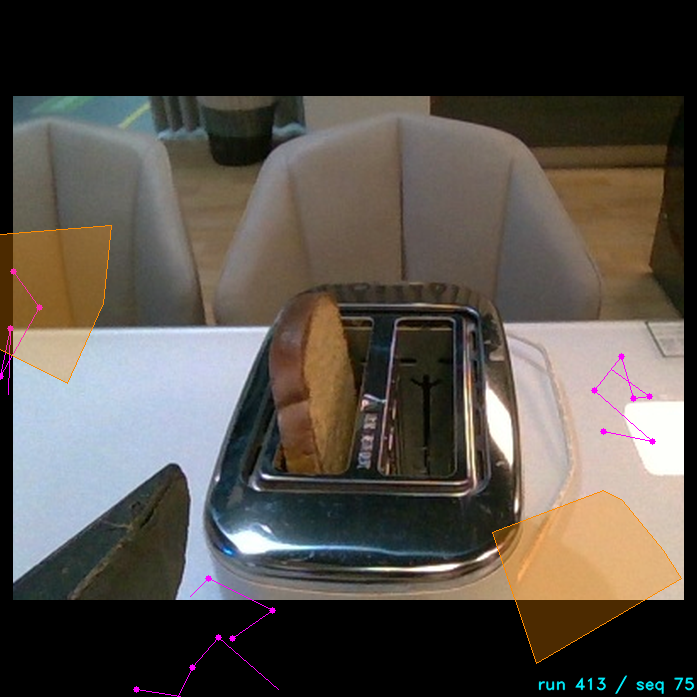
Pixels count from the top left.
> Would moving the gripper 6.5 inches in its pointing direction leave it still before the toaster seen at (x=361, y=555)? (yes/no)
No.
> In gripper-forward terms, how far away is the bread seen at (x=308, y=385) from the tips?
8.0 inches.
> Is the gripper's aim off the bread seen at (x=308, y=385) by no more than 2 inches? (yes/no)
No.
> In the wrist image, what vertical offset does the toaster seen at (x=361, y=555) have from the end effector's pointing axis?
5.9 inches down.
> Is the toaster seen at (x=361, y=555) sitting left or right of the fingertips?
Left.
